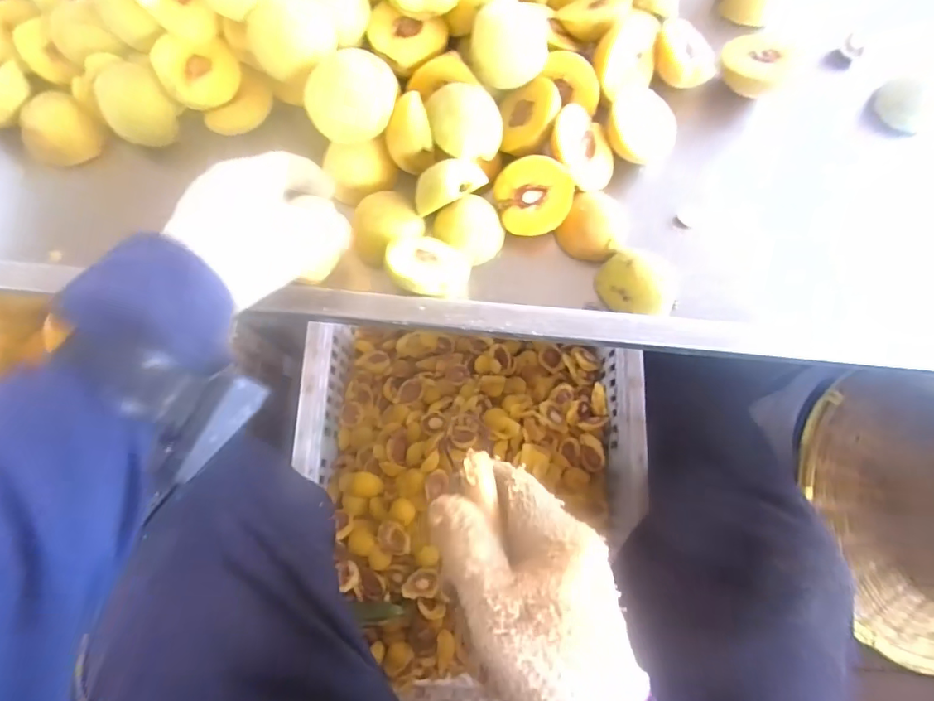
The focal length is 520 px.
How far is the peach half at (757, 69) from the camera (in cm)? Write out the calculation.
Edge pixels: (718, 63), (794, 63)
Actual size ≈ 7.0 cm
Apparent size = 794 - 718 = 76 px
Depth = focal length · actual size / apparent size = 520 · 7.0 / 76 = 47.9 cm
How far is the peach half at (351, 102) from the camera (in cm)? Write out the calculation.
Edge pixels: (351, 47), (351, 145)
Actual size ≈ 7.8 cm
Apparent size = 145 - 47 = 98 px
Depth = focal length · actual size / apparent size = 520 · 7.8 / 98 = 41.4 cm
